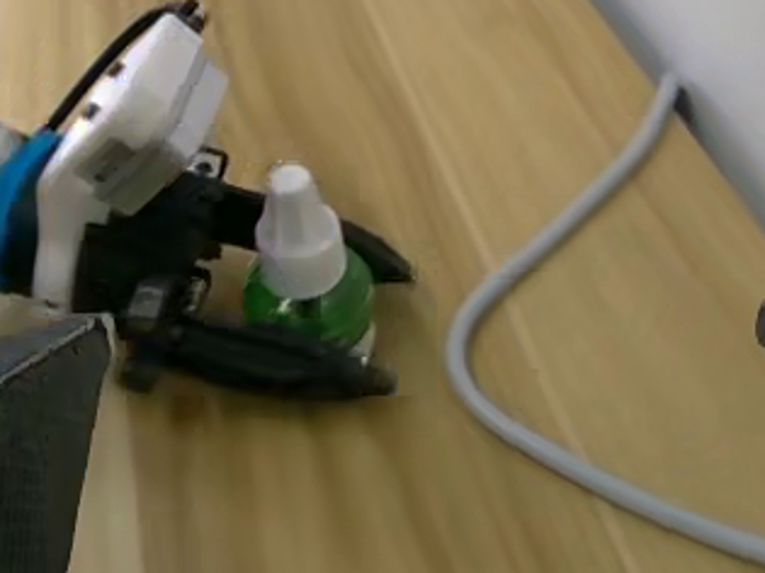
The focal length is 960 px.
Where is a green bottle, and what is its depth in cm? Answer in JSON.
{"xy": [307, 282], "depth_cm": 31.5}
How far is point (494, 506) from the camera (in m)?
0.291
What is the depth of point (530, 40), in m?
0.443
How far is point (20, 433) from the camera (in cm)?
7.8
